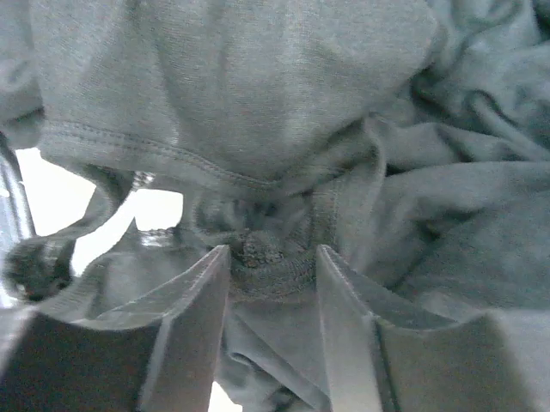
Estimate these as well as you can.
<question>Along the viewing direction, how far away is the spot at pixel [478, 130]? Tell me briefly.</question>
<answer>Estimated at 6.1 inches.</answer>
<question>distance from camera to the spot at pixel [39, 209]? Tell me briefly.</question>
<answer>Close to 8.1 inches.</answer>
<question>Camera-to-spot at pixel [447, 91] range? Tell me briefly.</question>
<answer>Around 6.4 inches.</answer>
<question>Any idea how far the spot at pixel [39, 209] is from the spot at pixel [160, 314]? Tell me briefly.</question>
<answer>Close to 7.1 inches.</answer>
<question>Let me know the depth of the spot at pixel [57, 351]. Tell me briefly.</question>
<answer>Looks like 1.5 inches.</answer>
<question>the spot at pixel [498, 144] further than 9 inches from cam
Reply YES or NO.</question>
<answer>NO</answer>
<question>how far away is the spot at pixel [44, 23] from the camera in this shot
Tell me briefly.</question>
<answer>About 4.5 inches.</answer>
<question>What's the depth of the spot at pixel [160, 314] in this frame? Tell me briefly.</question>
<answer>Around 2.9 inches.</answer>
